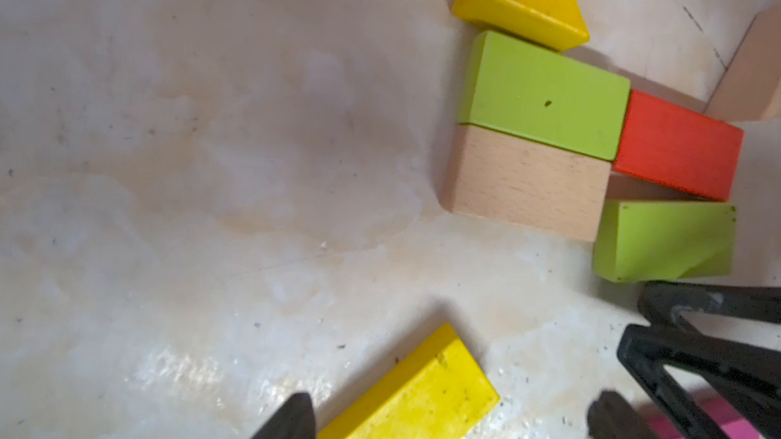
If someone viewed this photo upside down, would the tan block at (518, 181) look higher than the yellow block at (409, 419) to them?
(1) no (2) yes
1
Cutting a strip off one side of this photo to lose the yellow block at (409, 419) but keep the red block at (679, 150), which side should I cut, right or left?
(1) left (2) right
1
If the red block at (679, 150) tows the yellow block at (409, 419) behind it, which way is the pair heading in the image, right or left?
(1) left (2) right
2
